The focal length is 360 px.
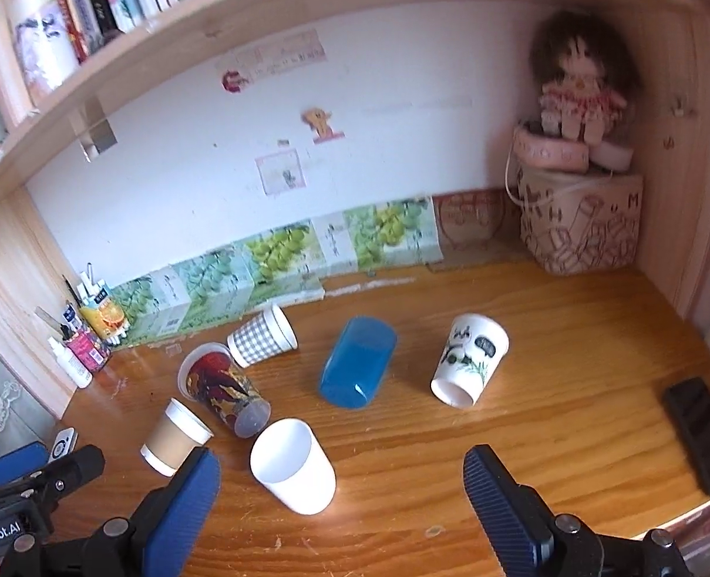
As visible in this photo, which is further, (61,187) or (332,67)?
(61,187)

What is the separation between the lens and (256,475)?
0.869ft

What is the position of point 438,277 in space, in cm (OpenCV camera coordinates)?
(13.5, -2.0, 58.1)

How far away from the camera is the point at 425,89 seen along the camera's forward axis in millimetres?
503

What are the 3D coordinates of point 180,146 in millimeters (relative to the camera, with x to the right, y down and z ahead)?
(-295, -259, 544)

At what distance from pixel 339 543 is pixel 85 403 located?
58.9 cm

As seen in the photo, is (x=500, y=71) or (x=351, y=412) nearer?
(x=351, y=412)

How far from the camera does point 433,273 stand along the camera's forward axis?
59.4cm

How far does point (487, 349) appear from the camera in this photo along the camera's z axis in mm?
360

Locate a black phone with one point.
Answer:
(705,437)

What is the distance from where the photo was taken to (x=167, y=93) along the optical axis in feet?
1.59

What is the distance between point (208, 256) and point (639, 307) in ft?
2.50

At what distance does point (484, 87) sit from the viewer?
49.3 centimetres

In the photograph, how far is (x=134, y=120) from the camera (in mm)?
503

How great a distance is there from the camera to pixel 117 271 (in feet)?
2.23

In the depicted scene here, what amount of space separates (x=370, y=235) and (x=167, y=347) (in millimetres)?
433

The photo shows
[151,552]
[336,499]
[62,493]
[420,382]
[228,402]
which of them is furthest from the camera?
[420,382]

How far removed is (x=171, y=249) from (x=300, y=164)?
1.018 ft
